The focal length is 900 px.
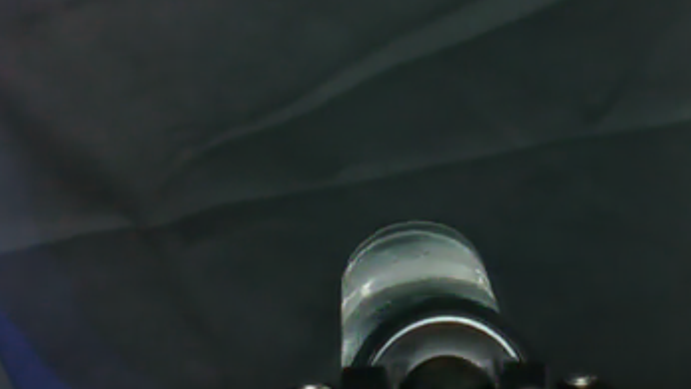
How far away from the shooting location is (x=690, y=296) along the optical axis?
1.373ft

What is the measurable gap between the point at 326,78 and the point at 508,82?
0.249ft

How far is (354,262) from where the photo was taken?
0.40m

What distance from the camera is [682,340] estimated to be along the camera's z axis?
0.43 meters

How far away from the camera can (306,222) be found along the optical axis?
1.302 ft

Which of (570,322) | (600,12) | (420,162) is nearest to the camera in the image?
(600,12)

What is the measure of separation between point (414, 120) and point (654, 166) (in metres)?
0.11

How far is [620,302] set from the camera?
1.374 ft

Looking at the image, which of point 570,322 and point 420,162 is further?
point 570,322

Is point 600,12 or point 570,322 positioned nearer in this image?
point 600,12

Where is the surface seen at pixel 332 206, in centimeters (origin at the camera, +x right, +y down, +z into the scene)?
(-0.5, 0.5, 39.4)

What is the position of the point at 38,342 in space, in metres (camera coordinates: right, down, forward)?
(-0.130, 0.063, 0.417)

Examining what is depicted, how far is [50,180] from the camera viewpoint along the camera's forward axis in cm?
38.6

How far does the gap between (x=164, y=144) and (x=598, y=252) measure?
19.7 cm

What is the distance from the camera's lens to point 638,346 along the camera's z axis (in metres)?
0.43

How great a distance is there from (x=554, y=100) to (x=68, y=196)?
20.5 centimetres

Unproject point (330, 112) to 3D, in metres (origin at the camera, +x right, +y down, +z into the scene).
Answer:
(-0.006, -0.034, 0.376)

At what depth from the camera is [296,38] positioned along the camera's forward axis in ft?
1.19

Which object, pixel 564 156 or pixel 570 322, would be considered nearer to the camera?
pixel 564 156

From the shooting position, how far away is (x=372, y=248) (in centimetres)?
39.6

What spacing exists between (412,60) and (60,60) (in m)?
0.14

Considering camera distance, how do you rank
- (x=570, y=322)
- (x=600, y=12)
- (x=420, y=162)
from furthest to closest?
(x=570, y=322) > (x=420, y=162) > (x=600, y=12)

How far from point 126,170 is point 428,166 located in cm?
12.4
